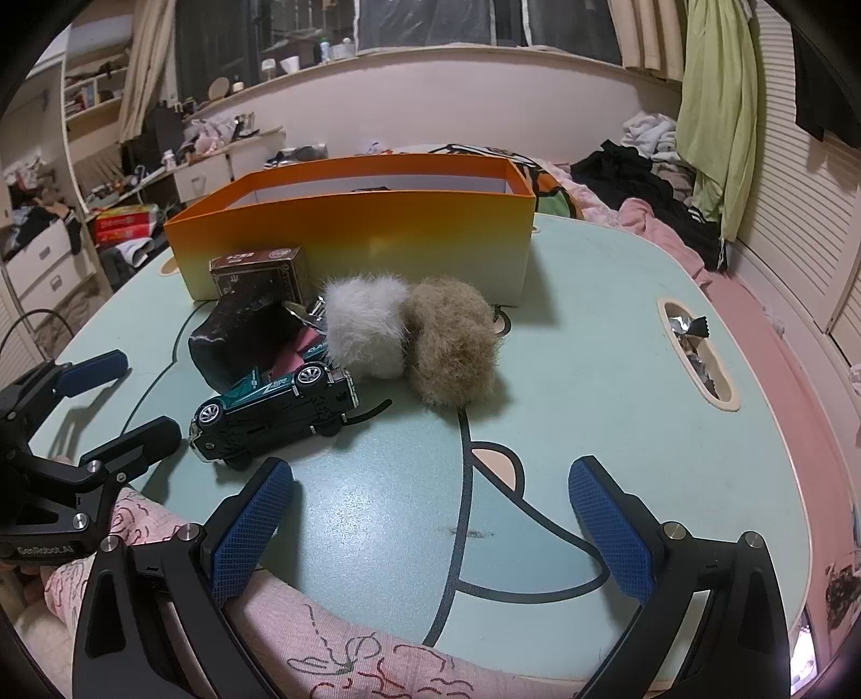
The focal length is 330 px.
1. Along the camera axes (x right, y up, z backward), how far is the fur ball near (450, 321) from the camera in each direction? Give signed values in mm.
(8, 17, -127)
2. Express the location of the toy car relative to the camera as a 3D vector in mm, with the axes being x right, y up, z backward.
(-65, -19, -113)
